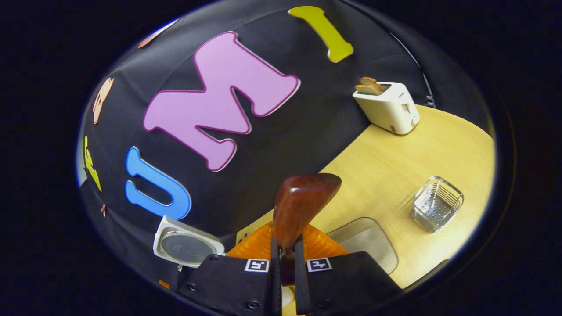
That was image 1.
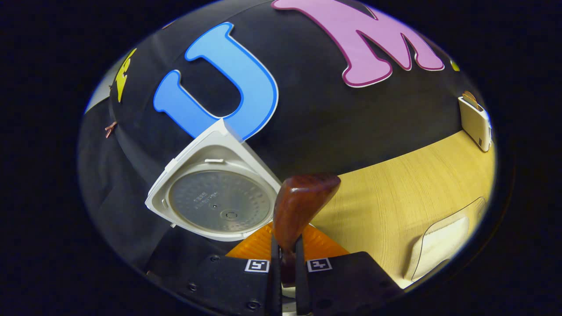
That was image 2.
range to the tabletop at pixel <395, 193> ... 304 mm
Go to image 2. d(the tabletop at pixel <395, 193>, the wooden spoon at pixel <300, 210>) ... 401 mm
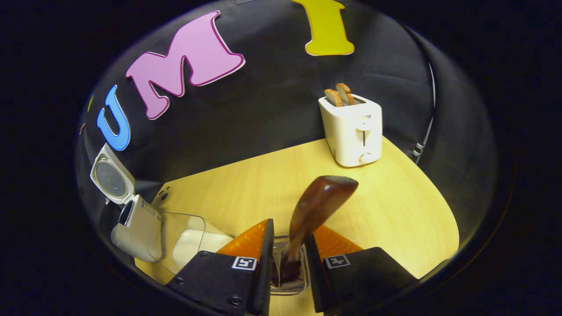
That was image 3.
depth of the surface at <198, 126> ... 371 mm
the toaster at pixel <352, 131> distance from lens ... 255 mm
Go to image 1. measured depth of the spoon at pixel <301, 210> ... 76 mm
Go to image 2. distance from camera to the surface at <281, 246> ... 92 mm
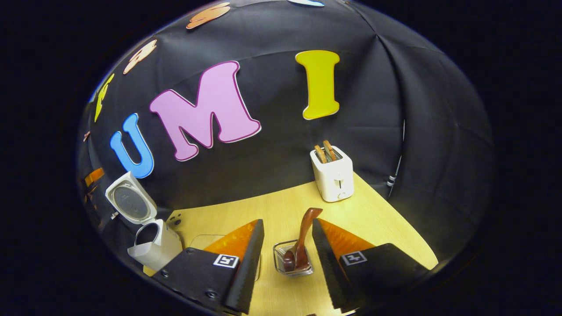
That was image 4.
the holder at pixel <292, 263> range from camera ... 229 mm
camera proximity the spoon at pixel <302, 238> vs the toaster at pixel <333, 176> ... the spoon
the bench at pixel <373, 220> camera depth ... 344 mm
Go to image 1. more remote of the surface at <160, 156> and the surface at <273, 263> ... the surface at <160, 156>
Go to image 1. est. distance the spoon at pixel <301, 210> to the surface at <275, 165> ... 374 mm
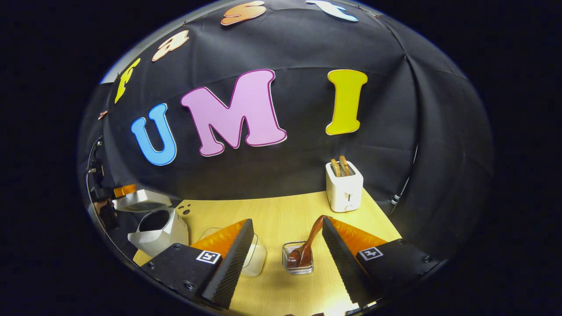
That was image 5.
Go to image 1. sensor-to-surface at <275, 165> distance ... 448 mm
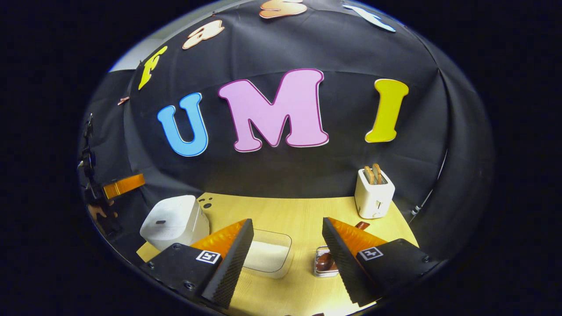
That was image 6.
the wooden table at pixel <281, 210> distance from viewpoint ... 625 mm
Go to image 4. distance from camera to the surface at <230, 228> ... 485 mm
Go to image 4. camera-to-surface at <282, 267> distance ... 230 mm
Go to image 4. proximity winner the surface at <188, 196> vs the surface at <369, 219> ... the surface at <369, 219>
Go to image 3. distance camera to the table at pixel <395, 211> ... 192 mm
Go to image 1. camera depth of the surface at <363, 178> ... 384 mm
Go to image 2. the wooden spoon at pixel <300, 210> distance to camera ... 75 mm
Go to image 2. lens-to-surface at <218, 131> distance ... 143 mm
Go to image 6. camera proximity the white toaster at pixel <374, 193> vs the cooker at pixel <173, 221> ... the cooker
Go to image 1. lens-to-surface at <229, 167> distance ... 391 mm
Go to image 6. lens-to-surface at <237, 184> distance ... 682 mm
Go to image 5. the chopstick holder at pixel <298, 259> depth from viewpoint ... 266 mm
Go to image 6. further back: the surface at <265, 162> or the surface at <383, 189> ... the surface at <265, 162>
